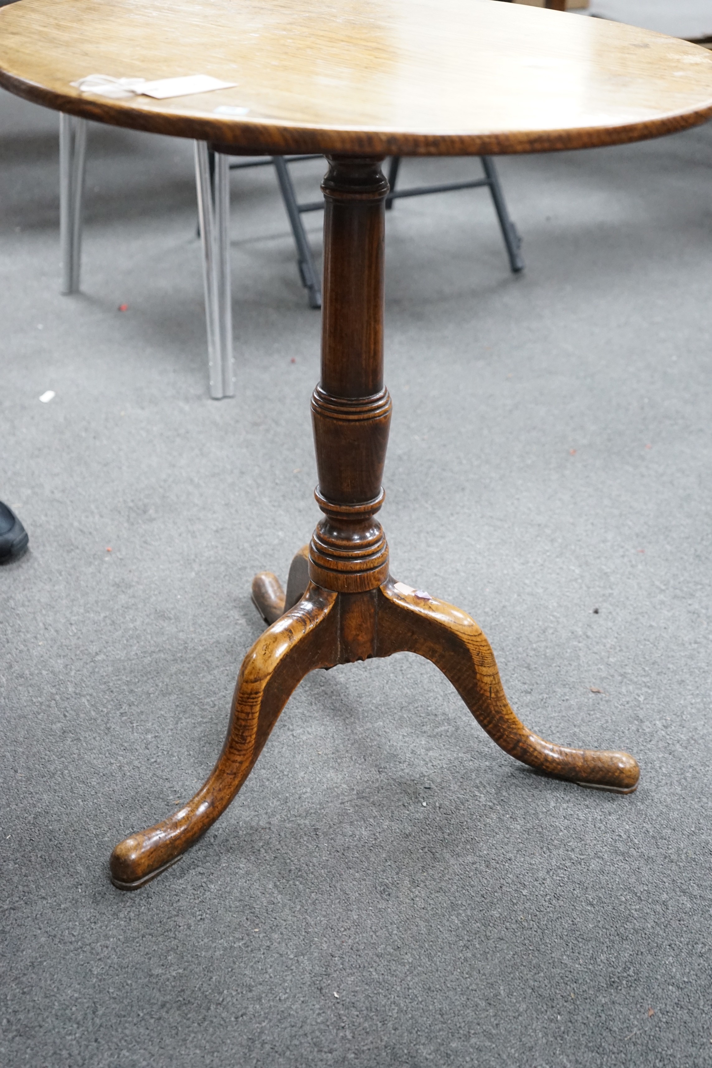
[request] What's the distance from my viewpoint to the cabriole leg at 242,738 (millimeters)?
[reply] The camera is 1294 millimeters from the cabriole leg at 242,738.
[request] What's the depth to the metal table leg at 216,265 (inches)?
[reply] Roughly 78.2 inches.
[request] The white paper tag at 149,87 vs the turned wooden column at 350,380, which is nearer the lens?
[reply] Should be the white paper tag.
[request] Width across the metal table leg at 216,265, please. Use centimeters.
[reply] Probably around 3.4 centimeters.
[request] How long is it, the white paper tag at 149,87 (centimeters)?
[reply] 11.9 centimeters or so.
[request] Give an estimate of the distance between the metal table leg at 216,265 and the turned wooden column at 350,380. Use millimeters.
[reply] Approximately 781 millimeters.
